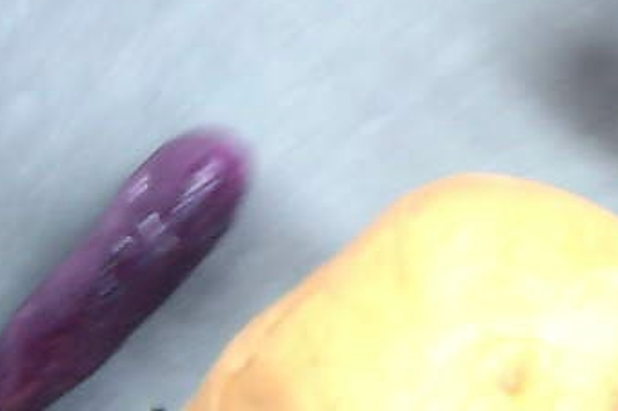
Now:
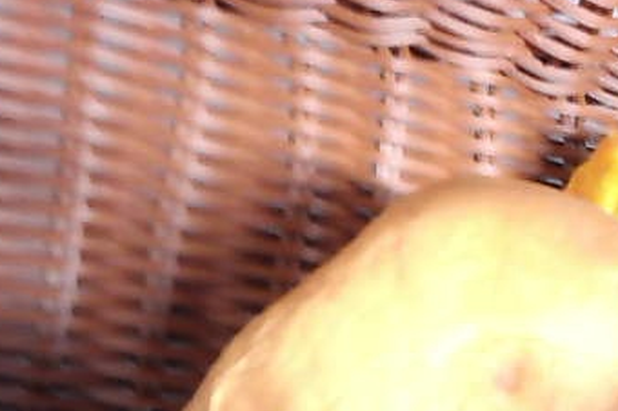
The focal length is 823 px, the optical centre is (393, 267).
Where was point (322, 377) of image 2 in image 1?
moved
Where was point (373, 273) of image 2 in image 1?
moved
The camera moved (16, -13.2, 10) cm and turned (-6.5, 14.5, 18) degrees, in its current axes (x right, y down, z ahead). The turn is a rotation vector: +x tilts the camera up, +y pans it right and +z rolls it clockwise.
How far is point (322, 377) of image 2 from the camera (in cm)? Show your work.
In image 1: it moved, so can't triangulate
Depth: about 9.9 cm
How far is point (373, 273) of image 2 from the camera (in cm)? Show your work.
In image 1: it moved, so can't triangulate
Depth: about 10.8 cm
